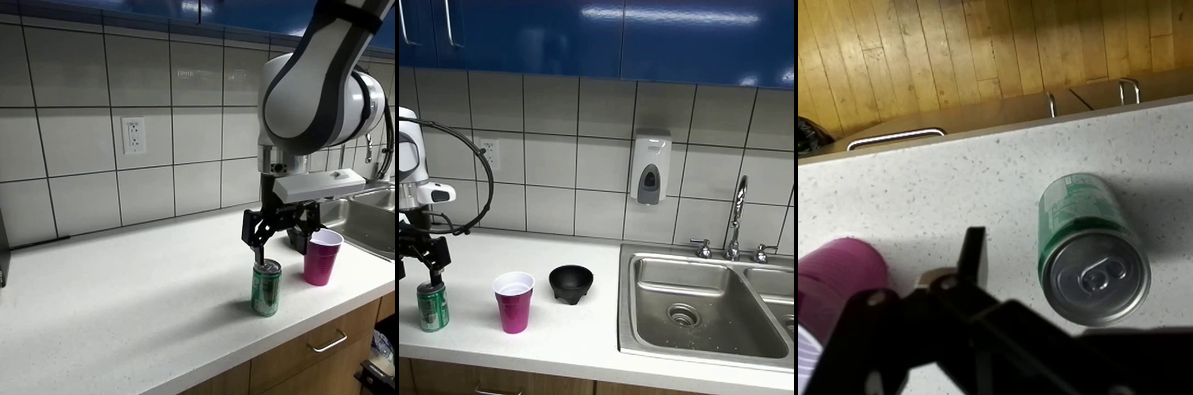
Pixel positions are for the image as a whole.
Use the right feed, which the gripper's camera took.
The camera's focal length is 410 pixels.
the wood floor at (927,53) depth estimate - 1146 mm
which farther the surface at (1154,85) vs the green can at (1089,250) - the surface at (1154,85)
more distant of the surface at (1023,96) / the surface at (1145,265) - the surface at (1023,96)
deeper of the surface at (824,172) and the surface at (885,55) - the surface at (885,55)
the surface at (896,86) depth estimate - 1180 mm
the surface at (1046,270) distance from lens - 199 mm
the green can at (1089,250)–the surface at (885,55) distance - 1104 mm
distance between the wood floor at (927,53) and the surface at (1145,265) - 1073 mm
